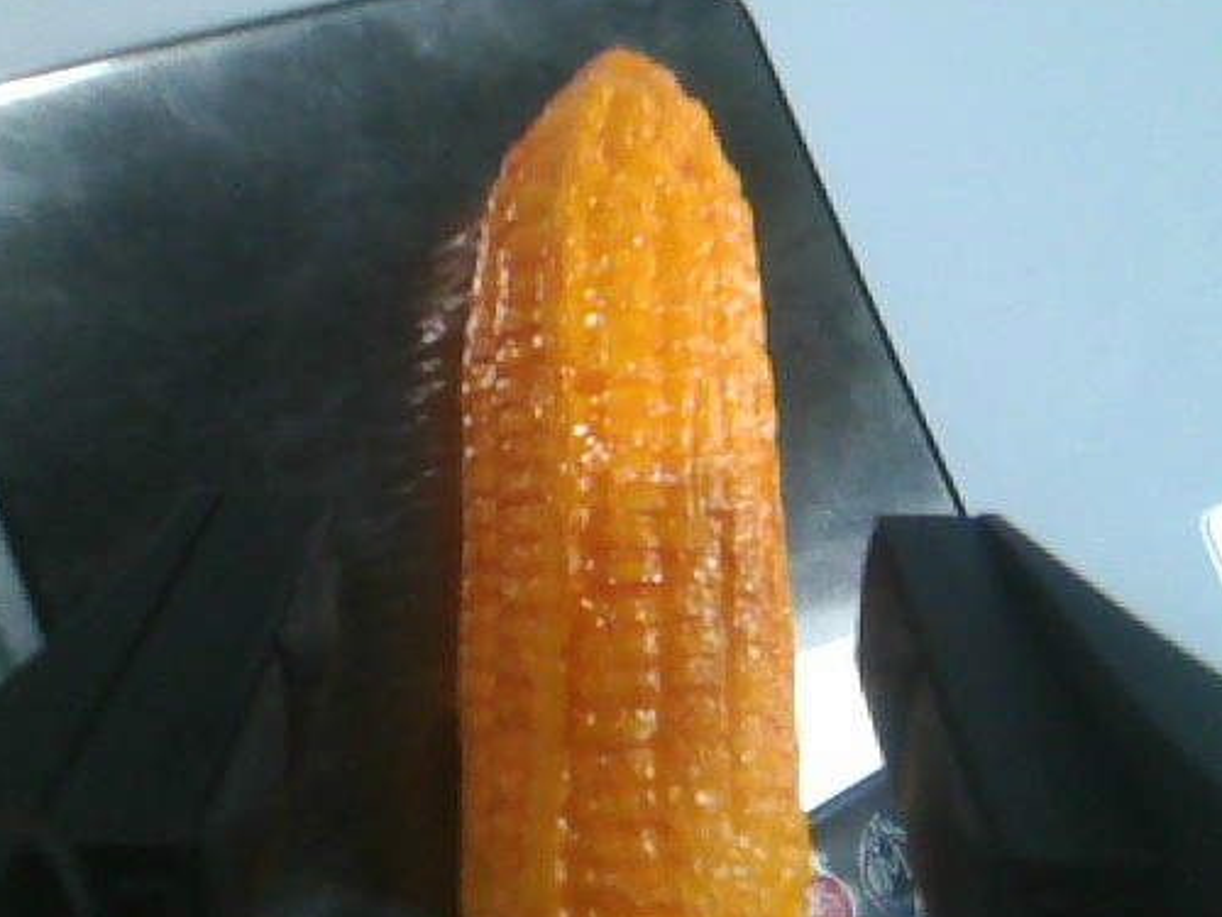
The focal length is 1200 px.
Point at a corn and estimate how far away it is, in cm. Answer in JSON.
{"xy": [634, 817], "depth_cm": 13.1}
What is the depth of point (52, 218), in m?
0.160
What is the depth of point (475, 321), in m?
0.157
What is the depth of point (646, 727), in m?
0.134
